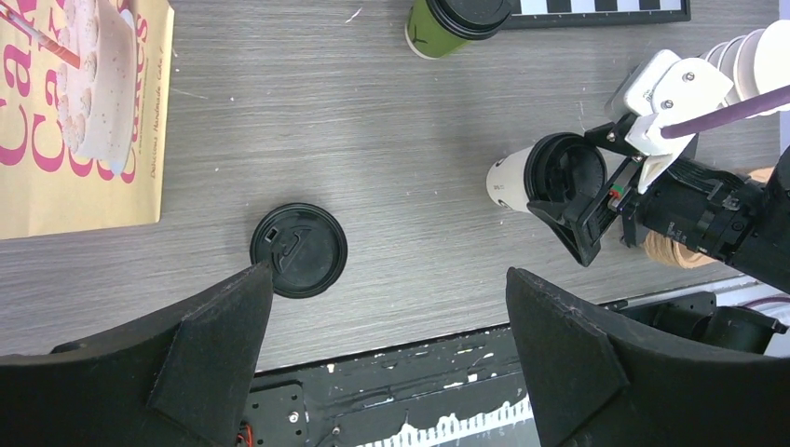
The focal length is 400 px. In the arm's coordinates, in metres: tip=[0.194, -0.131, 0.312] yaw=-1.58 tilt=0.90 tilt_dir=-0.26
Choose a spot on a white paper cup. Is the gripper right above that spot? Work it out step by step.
White paper cup: pixel (506, 188)
Going straight down, the gripper lands at: (312, 241)
Gap right in the picture ~ 0.204 m
Gap up in the picture ~ 0.056 m
Picture right, in the arm's axes = (cos(yaw), sin(yaw)) = (cos(-1.58), sin(-1.58)) = (-0.009, -1.000)
Picture up, in the arm's axes = (-sin(yaw), cos(yaw)) = (1.000, -0.009)
Move = gap right * picture right + gap up * picture up = 0.204 * (-0.009, -1.000) + 0.056 * (1.000, -0.009) = (0.054, -0.205) m
Goal = tip + move = (0.194, -0.131) + (0.054, -0.205) = (0.248, -0.336) m
Length of the move = sqrt(0.054**2 + (-0.205)**2) = 0.212 m
Lined up (within 0.02 m)? 0.212 >= 0.02, so no
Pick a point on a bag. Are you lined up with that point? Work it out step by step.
Bag: pixel (86, 50)
Going straight down, the gripper lands at: (312, 241)
Gap right in the picture ~ -0.149 m
Gap up in the picture ~ 0.124 m
Picture right, in the arm's axes = (cos(yaw), sin(yaw)) = (cos(-1.58), sin(-1.58)) = (-0.009, -1.000)
Picture up, in the arm's axes = (-sin(yaw), cos(yaw)) = (1.000, -0.009)
Move = gap right * picture right + gap up * picture up = -0.149 * (-0.009, -1.000) + 0.124 * (1.000, -0.009) = (0.125, 0.148) m
Goal = tip + move = (0.194, -0.131) + (0.125, 0.148) = (0.319, 0.017) m
Length of the move = sqrt(0.125**2 + 0.148**2) = 0.194 m
Lined up (within 0.02 m)? 0.194 >= 0.02, so no
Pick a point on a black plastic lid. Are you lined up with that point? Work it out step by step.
Black plastic lid: pixel (472, 19)
Going straight down, the gripper lands at: (312, 241)
Gap right in the picture ~ 0.128 m
Gap up in the picture ~ 0.197 m
Picture right, in the arm's axes = (cos(yaw), sin(yaw)) = (cos(-1.58), sin(-1.58)) = (-0.009, -1.000)
Picture up, in the arm's axes = (-sin(yaw), cos(yaw)) = (1.000, -0.009)
Move = gap right * picture right + gap up * picture up = 0.128 * (-0.009, -1.000) + 0.197 * (1.000, -0.009) = (0.196, -0.130) m
Goal = tip + move = (0.194, -0.131) + (0.196, -0.130) = (0.390, -0.261) m
Length of the move = sqrt(0.196**2 + (-0.130)**2) = 0.235 m
Lined up (within 0.02 m)? 0.235 >= 0.02, so no
